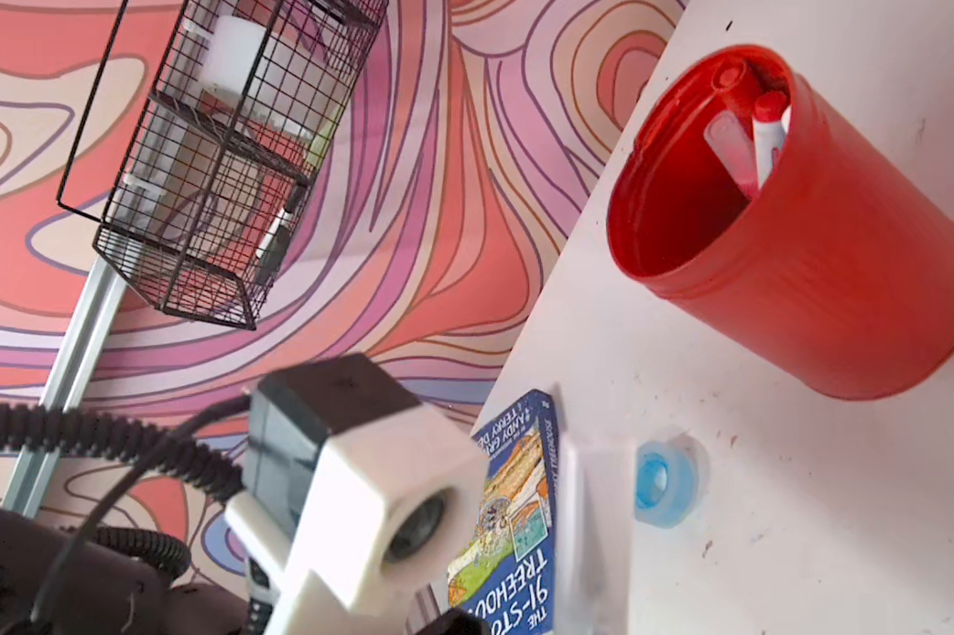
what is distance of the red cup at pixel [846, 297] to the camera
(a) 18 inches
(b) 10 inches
b
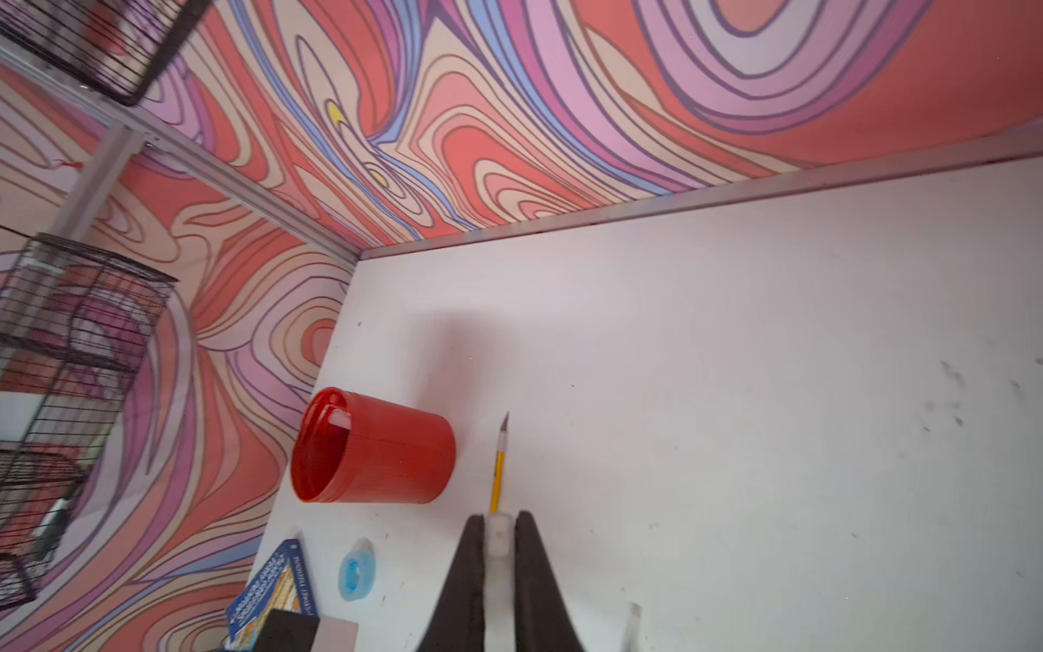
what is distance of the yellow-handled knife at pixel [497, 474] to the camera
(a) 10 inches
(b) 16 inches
b
